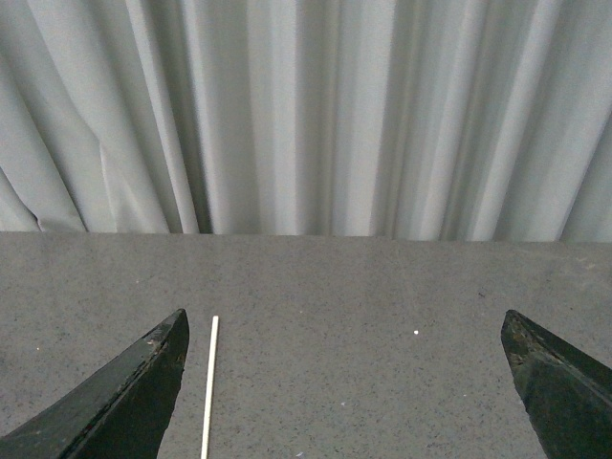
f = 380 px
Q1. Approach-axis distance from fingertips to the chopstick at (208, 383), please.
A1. 7.7 in

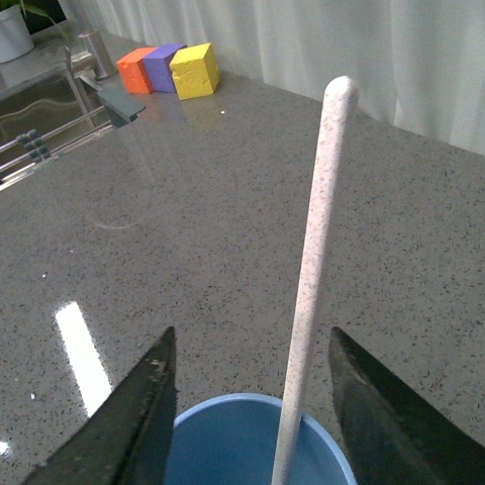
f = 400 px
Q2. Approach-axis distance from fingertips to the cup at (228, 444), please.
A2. 1.2 in

